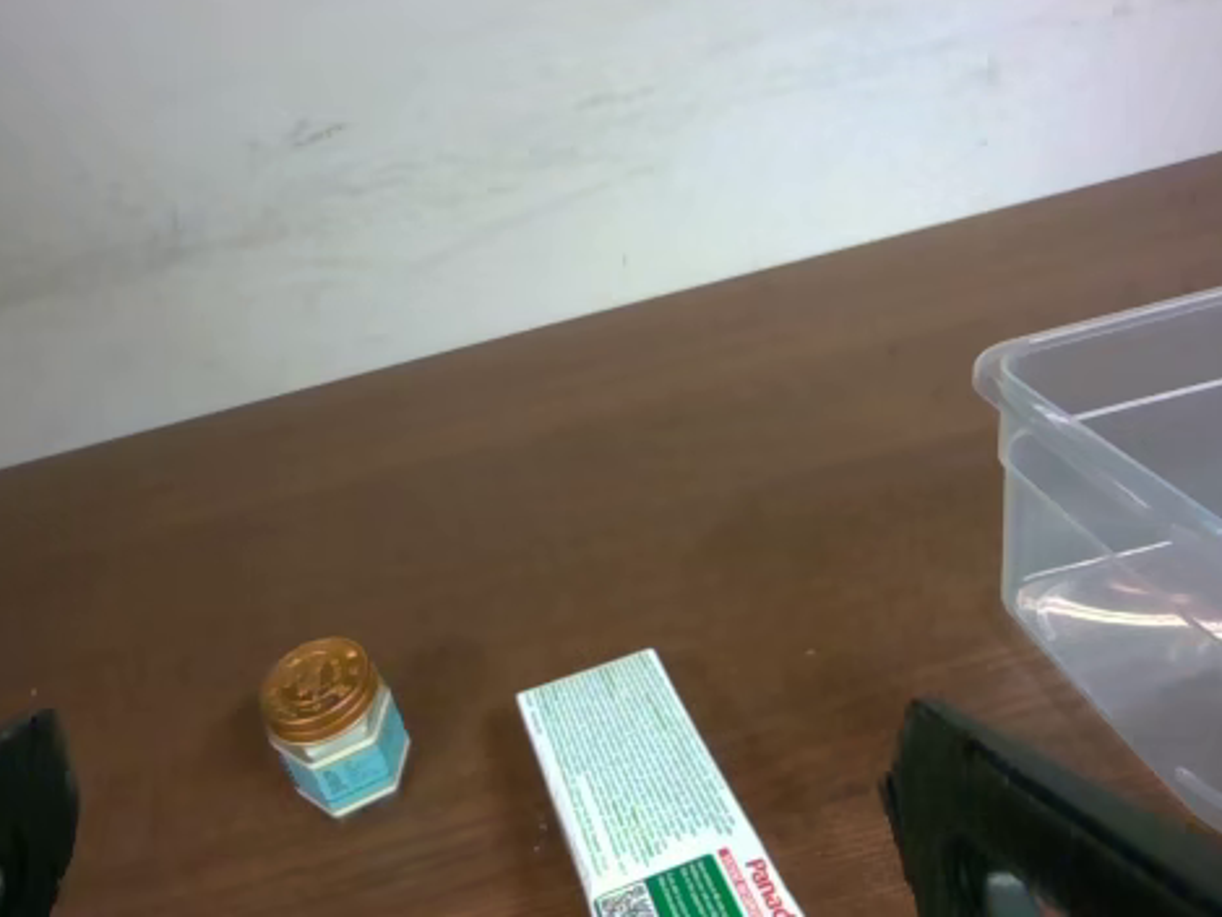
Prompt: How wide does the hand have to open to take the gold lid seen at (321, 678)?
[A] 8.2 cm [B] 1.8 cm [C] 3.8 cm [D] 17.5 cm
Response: [C]

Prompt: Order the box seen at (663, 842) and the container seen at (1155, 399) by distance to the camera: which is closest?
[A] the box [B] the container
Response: [A]

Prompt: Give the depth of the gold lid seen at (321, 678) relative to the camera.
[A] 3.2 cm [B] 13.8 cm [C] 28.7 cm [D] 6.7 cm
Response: [C]

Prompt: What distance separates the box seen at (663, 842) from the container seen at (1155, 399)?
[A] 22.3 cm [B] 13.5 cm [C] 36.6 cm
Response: [A]

